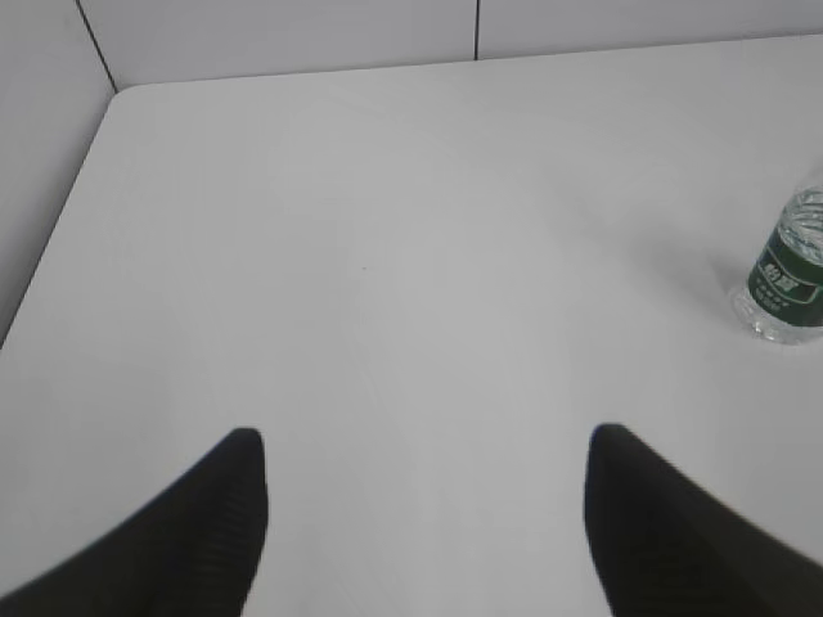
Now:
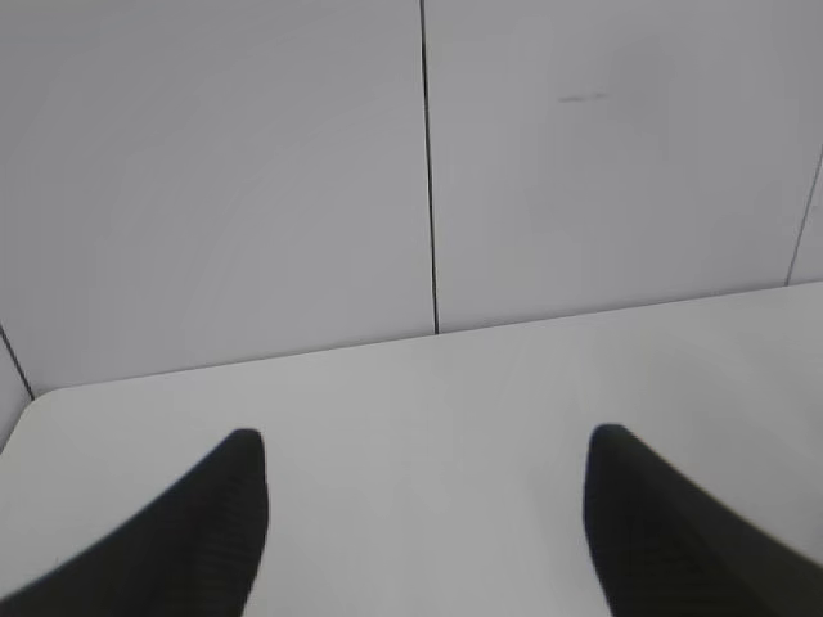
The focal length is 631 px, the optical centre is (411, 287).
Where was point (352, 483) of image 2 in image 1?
[392, 169]
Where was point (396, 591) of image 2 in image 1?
[424, 239]
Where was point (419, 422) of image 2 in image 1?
[454, 129]
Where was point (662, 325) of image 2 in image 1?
[697, 63]
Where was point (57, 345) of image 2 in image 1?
[133, 40]
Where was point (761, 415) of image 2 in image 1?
[768, 137]
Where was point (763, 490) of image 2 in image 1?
[750, 190]
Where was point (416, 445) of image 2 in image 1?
[449, 145]
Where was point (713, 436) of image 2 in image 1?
[718, 150]
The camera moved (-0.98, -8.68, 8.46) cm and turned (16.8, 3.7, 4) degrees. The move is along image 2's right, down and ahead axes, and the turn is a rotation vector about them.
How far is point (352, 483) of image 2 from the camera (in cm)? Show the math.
Same point in image 1: (392, 169)
Lens distortion: small
Corrected for the turn = (392, 169) rotated by (-16.8, -3.7, -4) degrees = (350, 358)
Shift in y = 358 - 483 = -125 px
Pixels from centre = 358 - 287 = 71 px
Depth = (focal length * move down - pixels from centre * move ahead) / shift = (631 * (-8.68) - 71 * 8.46) / (-125) = (-5477.08 - 600.66) / (-125) = -6077.74 / (-125) = 48.6 cm
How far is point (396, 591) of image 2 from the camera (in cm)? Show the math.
Same point in image 1: (424, 239)
Lens distortion: small
Corrected for the turn = (424, 239) rotated by (-16.8, -3.7, -4) degrees = (386, 427)
Shift in y = 427 - 591 = -164 px
Pixels from centre = 427 - 287 = 140 px
Depth = (focal length * move down - pixels from centre * move ahead) / shift = (631 * (-8.68) - 140 * 8.46) / (-164) = (-5477.08 - 1184.4) / (-164) = -6661.48 / (-164) = 40.6 cm
